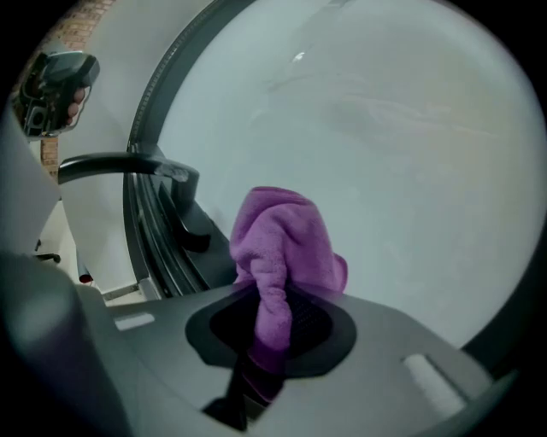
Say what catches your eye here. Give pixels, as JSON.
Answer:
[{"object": "cloth", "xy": [282, 243]}, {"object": "dark window handle", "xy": [129, 166]}]

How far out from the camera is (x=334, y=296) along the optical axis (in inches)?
2.74
